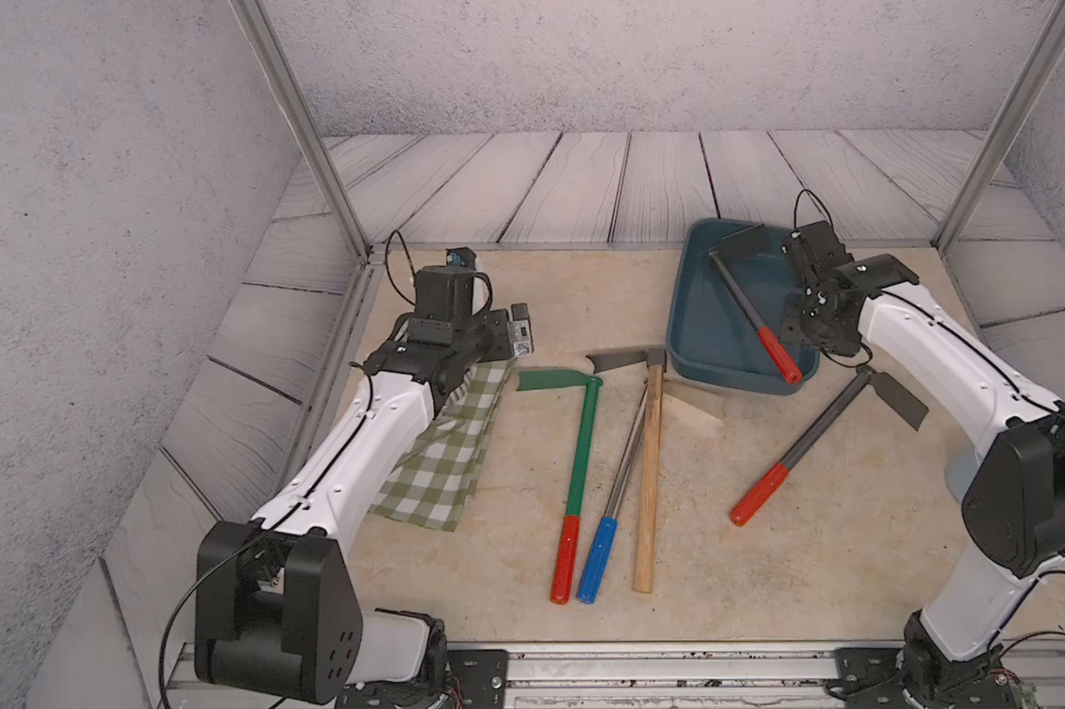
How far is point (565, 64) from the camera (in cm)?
98.4
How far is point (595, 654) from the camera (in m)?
0.780
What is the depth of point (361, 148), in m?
1.097
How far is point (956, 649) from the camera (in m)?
0.620
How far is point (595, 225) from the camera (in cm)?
124.2
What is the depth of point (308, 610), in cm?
41.1
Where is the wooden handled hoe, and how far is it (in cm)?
(607, 356), 105.6 cm
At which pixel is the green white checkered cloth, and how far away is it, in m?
(437, 487), 0.906 m
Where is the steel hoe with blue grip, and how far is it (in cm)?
(600, 542), 84.2 cm
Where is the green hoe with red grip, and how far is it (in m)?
(568, 547), 0.837 m
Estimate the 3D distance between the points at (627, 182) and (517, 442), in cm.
51.7
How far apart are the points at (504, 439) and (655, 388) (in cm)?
24.9
